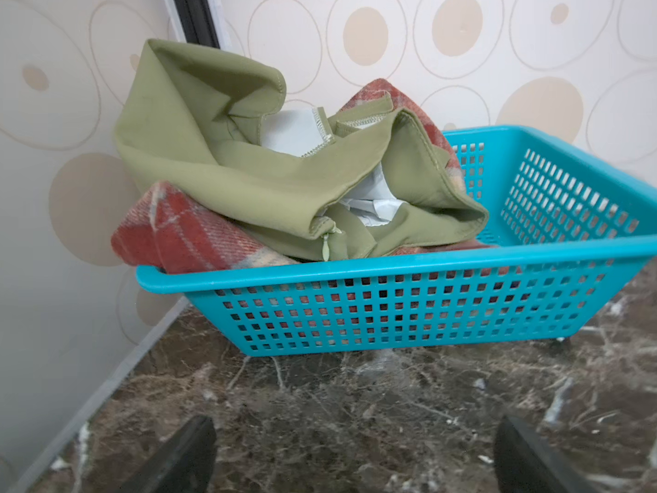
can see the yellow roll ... no
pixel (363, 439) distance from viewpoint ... 20.0 centimetres
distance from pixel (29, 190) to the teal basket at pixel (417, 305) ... 31.9 centimetres
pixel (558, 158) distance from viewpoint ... 27.9 centimetres
